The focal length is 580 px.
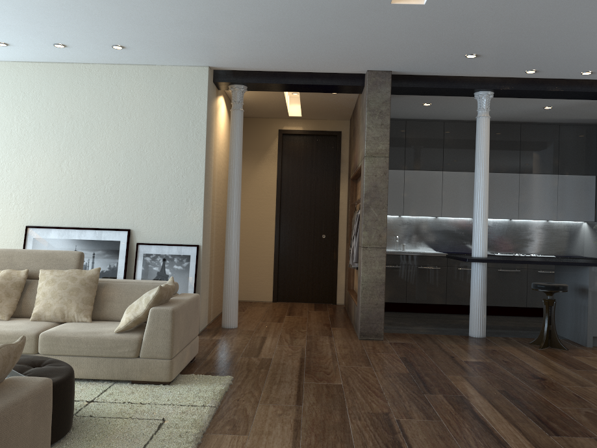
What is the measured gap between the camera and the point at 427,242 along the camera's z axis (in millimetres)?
9427

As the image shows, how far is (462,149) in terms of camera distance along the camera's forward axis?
29.7ft

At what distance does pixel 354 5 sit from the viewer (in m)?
4.59

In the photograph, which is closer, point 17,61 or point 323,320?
point 17,61

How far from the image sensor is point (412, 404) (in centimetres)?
405

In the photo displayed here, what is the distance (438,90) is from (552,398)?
3836 mm

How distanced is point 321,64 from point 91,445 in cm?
451

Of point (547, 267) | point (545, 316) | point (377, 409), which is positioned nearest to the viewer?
point (377, 409)

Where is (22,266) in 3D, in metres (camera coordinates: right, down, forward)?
(-2.38, 0.36, 4.97)

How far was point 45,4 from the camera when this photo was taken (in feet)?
15.7

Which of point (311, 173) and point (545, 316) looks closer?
point (545, 316)

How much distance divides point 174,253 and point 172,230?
0.84 feet

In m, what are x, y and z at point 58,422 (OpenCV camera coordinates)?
(-1.27, 1.04, 3.04)

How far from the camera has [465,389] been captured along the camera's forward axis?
4.49m

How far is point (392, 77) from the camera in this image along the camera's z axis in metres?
6.70

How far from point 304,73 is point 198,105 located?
4.25 feet

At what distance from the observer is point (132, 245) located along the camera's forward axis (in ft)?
21.2

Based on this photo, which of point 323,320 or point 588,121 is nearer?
point 323,320

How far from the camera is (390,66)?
246 inches

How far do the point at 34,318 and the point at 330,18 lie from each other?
3474 millimetres

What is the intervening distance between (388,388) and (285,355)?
51.2 inches

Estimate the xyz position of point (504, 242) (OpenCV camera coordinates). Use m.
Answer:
(3.36, 0.31, 9.39)

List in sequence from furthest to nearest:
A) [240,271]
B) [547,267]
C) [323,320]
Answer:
[240,271] → [547,267] → [323,320]
